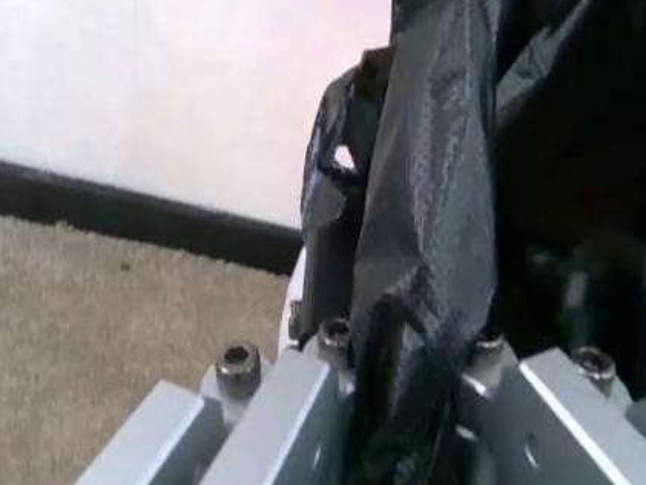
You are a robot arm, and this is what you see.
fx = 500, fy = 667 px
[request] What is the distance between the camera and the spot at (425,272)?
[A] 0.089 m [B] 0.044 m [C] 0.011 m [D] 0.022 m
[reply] A
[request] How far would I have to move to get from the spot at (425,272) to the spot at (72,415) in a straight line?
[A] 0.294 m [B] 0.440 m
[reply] B
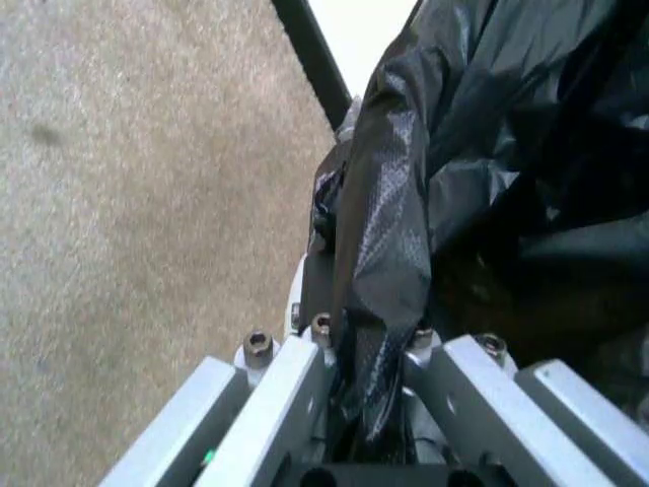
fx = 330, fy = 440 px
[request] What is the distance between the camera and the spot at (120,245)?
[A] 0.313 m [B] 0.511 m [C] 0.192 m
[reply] A
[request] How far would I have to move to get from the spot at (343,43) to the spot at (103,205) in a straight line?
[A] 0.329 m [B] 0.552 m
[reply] A
